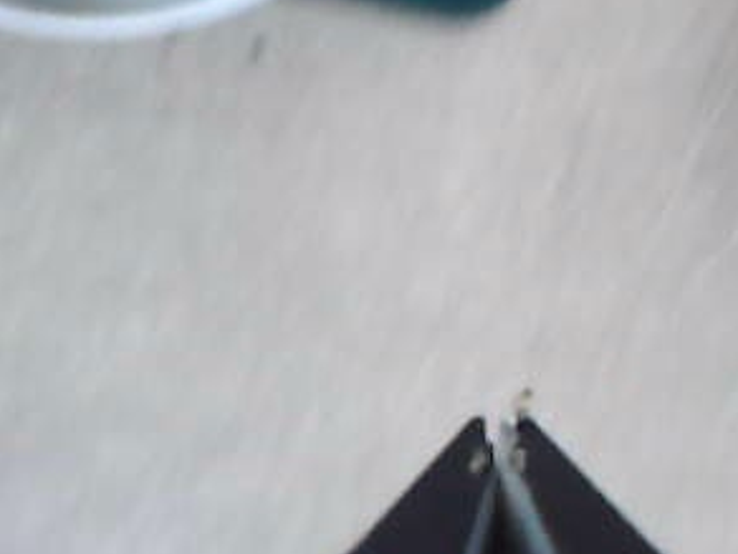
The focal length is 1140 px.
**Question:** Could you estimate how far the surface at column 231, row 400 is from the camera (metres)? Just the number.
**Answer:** 0.335

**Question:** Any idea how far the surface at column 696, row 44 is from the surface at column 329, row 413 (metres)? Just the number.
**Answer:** 0.151

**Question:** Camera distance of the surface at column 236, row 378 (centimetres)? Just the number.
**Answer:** 33.5

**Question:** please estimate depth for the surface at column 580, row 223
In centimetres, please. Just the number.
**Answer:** 32.5

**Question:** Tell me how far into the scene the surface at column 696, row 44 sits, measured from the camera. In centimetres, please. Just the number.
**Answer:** 32.2

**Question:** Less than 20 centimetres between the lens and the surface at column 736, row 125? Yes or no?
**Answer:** no

